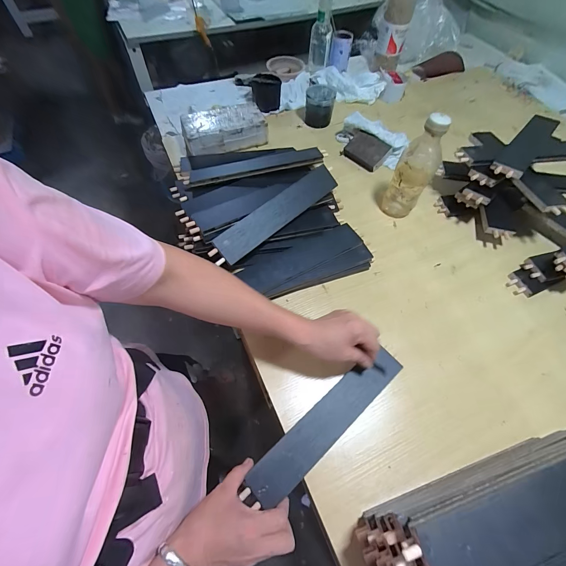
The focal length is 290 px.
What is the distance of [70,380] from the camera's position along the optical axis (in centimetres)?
21.6

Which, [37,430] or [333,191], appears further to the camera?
[333,191]

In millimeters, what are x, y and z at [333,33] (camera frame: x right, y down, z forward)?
(160, -798, 923)

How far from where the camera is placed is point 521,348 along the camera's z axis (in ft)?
1.673

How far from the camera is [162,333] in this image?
133.1cm

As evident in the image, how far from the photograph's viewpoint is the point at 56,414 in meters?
0.203

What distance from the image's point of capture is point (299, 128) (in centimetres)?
82.6

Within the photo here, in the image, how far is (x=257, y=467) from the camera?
39.1 centimetres

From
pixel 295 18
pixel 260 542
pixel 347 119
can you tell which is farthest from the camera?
pixel 295 18

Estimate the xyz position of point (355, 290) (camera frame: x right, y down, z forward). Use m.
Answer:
(0.140, 0.014, 0.559)

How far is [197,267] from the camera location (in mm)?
371

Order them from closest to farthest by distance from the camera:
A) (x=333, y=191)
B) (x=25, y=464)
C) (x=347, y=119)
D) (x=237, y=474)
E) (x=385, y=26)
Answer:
1. (x=25, y=464)
2. (x=237, y=474)
3. (x=333, y=191)
4. (x=347, y=119)
5. (x=385, y=26)

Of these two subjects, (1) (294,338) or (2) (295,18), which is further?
(2) (295,18)

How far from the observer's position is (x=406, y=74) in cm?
95.0

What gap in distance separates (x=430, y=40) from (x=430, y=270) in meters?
0.977

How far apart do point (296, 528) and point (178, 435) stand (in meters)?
0.988

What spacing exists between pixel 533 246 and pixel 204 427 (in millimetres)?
774

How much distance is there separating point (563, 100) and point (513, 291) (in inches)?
39.30

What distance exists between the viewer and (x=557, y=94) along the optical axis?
103.5 centimetres

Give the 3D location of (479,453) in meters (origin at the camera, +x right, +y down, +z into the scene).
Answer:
(0.288, 0.250, 0.422)

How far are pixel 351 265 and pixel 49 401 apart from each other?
479 mm

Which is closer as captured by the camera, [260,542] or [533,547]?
[533,547]

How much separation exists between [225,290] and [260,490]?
0.872 feet
